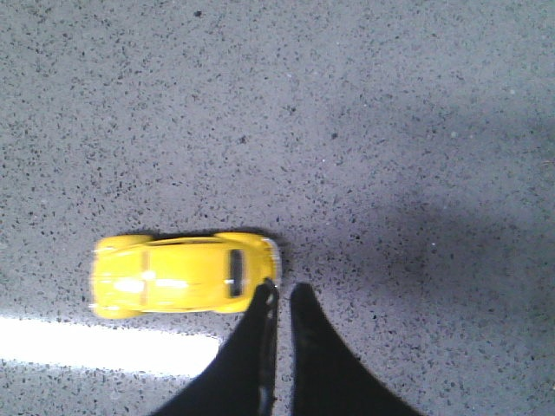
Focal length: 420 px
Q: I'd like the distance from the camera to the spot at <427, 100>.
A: Roughly 279 millimetres
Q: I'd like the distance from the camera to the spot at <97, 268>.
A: Roughly 235 millimetres
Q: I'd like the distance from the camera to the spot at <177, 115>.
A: Roughly 278 millimetres
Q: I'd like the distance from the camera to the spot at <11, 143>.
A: Roughly 276 millimetres
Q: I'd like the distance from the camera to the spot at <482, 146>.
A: Roughly 275 millimetres
